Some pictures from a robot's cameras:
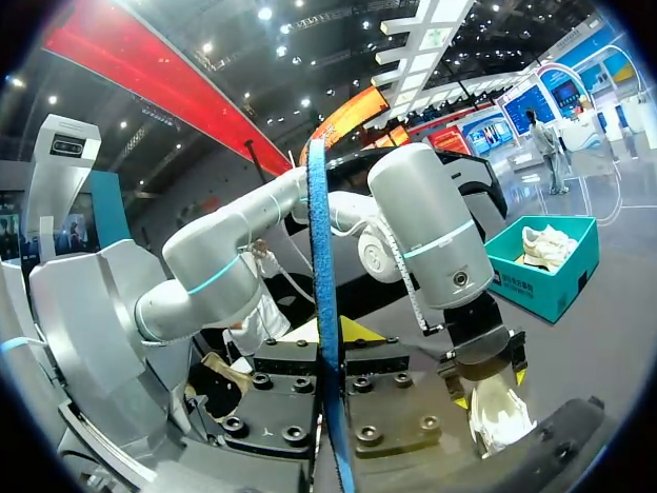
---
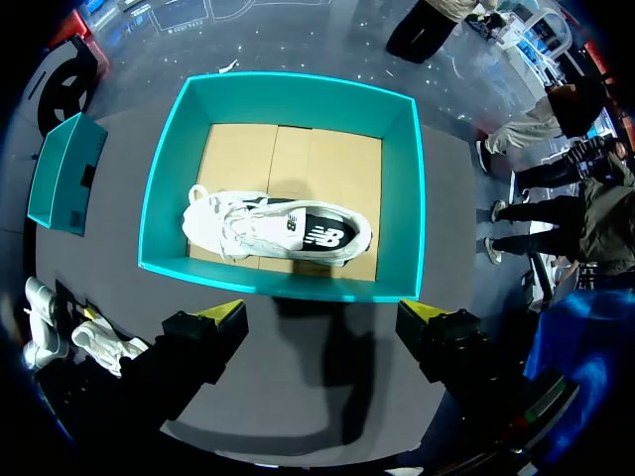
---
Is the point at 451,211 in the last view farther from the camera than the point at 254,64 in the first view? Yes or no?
no
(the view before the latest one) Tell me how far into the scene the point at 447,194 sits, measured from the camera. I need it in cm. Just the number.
21
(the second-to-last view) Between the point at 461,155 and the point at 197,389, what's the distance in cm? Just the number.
396
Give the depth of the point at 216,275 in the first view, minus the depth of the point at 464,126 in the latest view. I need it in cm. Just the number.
-112
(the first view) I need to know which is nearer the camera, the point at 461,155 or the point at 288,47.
point at 461,155
